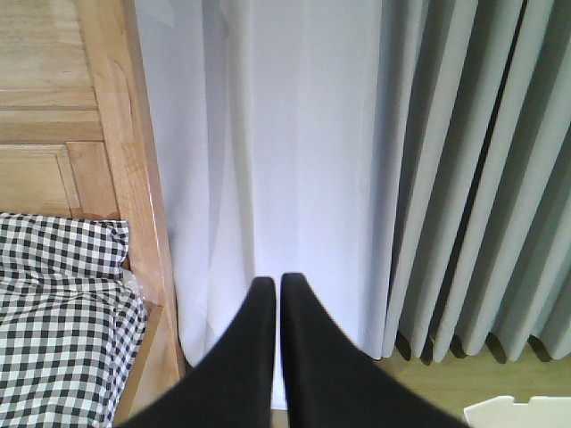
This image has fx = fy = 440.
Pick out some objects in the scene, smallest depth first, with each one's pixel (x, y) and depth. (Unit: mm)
black white checkered mattress: [71, 333]; 622 mm
wooden bed frame: [77, 138]; 709 mm
white plastic object: [129, 281]; 796 mm
white sheer curtain: [409, 159]; 950 mm

